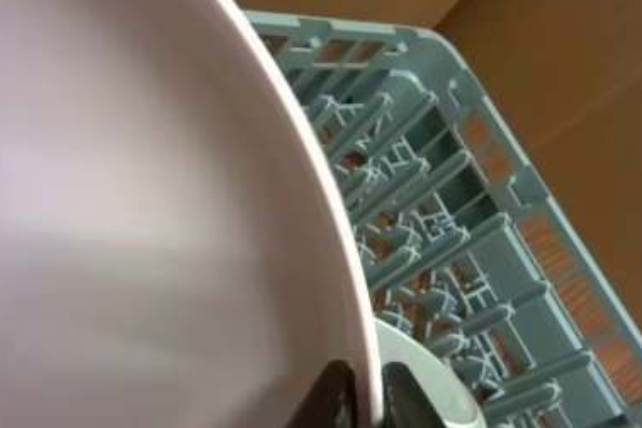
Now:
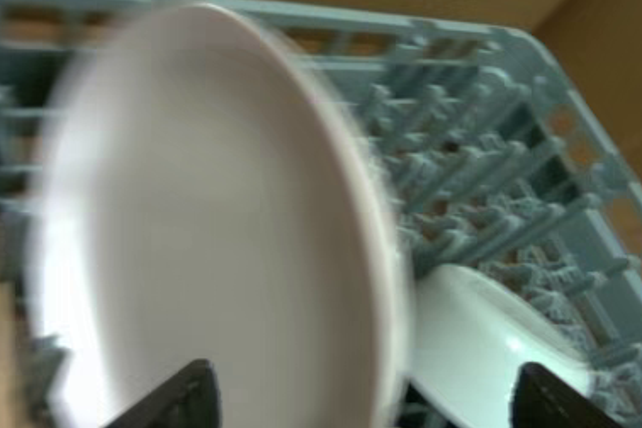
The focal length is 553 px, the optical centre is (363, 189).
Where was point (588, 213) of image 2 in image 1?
[505, 230]
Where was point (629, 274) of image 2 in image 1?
[546, 297]
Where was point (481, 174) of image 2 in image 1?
[391, 188]
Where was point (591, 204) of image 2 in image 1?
[507, 221]
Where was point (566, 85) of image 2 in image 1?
[480, 90]
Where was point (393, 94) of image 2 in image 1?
hidden
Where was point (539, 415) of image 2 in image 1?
on the gripper
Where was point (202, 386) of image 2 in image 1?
on the gripper
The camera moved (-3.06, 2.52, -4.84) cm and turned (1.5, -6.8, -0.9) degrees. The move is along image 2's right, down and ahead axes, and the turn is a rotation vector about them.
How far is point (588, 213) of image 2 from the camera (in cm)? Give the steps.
Same point in image 1: (505, 230)
Lens distortion: small
Corrected for the turn = (505, 230) rotated by (-1.5, 6.8, 0.9) degrees = (577, 249)
Shift in y = 249 − 213 = 36 px
Pixels from centre = 249 − 189 = 60 px
Depth = (focal length × move down − pixels from centre × move ahead) / shift = (553 × 2.52 − 60 × (-4.84)) / 36 = (1393.56 − (-290.4)) / 36 = 1683.96 / 36 = 46.8 cm
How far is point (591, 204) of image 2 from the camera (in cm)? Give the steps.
Same point in image 1: (507, 221)
Lens distortion: small
Corrected for the turn = (507, 221) rotated by (-1.5, 6.8, 0.9) degrees = (579, 240)
Shift in y = 240 − 204 = 36 px
Pixels from centre = 240 − 189 = 51 px
Depth = (focal length × move down − pixels from centre × move ahead) / shift = (553 × 2.52 − 51 × (-4.84)) / 36 = (1393.56 − (-246.84)) / 36 = 1640.4 / 36 = 45.6 cm
